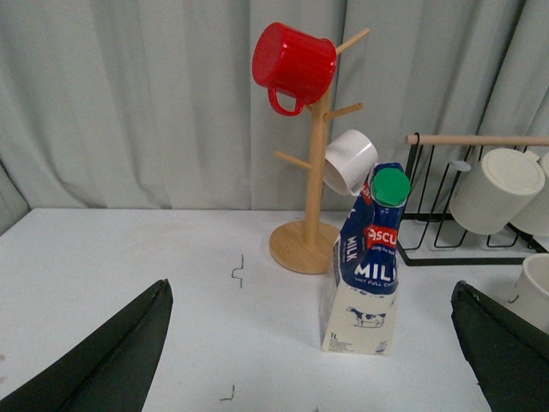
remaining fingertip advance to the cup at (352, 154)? 353 millimeters
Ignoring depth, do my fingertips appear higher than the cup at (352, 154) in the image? no
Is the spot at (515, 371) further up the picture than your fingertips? no
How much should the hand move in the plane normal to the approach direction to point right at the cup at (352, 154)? 95 millimeters to the right; 93 millimeters down
